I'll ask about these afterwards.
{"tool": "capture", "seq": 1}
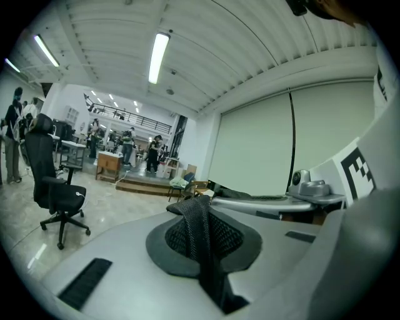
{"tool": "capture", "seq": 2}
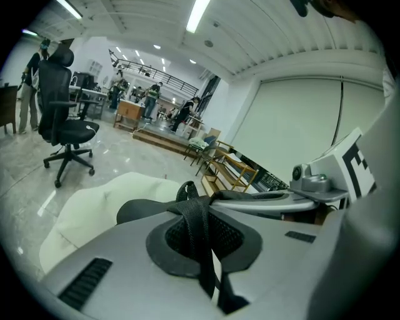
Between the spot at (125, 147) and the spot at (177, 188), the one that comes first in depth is the spot at (177, 188).
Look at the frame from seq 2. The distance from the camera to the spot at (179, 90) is 520 cm.
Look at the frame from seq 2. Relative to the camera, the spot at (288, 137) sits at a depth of 103 cm.
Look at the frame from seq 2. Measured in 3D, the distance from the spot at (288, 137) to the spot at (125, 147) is 260 cm.
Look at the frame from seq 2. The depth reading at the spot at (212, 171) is 213 cm.
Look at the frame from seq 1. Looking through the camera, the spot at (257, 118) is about 146 cm away.
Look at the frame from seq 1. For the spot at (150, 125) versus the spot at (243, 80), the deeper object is the spot at (150, 125).
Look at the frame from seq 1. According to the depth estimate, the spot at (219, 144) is 226 cm from the camera.
